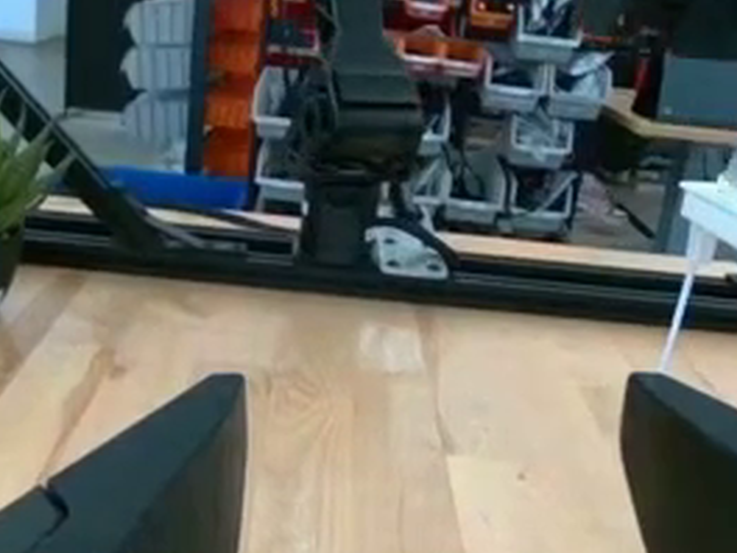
(1) Does the camera see pixel (154,135) at a greater distance than pixel (138,403)? Answer yes or no.
Solution: Yes
(2) Taking depth into account, what's the distance between pixel (372,451) and pixel (138,291)?
Solution: 24.4 cm
(3) Can you tell if pixel (422,297) is closer to the camera than pixel (434,107)? Answer yes or no.
Solution: Yes
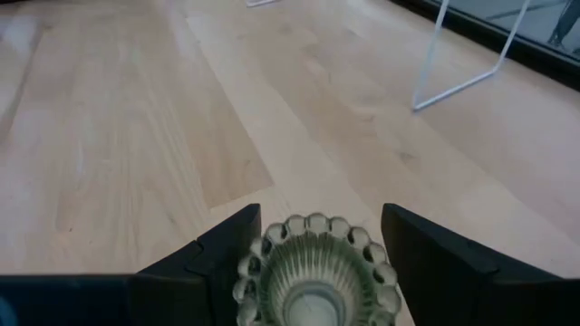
(4) Does the camera see pixel (475,176) at a greater distance than pixel (558,246)? Answer yes or no.
Solution: Yes
(5) Taking depth into account, what's the distance between pixel (475,176) and pixel (381,53)?
Solution: 19.2 cm
(6) Can you tell if pixel (381,53) is closer to the camera than pixel (236,210)? Answer yes or no.
Solution: No
